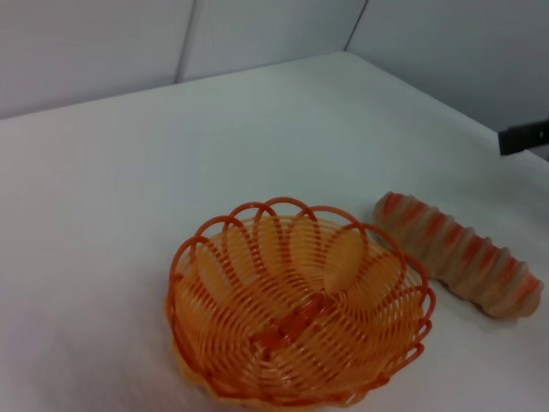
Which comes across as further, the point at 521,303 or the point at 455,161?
the point at 455,161

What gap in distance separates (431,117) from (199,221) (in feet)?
1.500

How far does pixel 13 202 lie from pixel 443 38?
0.638 meters

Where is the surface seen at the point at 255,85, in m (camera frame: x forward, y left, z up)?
(0.606, 0.016, 0.143)

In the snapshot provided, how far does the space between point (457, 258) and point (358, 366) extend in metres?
0.134

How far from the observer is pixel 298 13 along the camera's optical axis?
25.10 inches

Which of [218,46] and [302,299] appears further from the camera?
[218,46]

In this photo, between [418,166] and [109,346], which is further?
[418,166]

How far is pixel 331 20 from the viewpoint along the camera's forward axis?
720 millimetres

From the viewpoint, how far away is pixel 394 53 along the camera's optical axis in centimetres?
79.8

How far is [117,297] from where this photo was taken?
0.958 feet

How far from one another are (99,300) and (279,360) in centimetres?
10.4

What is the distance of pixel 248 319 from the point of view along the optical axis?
0.305 m

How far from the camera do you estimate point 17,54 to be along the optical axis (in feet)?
1.198

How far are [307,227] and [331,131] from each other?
234mm

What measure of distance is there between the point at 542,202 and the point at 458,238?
0.872 ft

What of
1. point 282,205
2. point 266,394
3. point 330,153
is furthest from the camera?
point 330,153

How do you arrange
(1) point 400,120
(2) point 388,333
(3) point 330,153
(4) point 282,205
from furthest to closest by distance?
(1) point 400,120 > (3) point 330,153 > (4) point 282,205 > (2) point 388,333

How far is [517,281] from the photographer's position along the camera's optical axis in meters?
0.372

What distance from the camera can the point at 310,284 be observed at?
0.344 meters

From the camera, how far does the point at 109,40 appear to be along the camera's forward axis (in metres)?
0.421

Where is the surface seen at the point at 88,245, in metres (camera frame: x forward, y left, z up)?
(0.317, 0.109, -0.023)

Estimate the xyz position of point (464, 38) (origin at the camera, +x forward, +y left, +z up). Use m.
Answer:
(0.740, -0.274, 0.239)
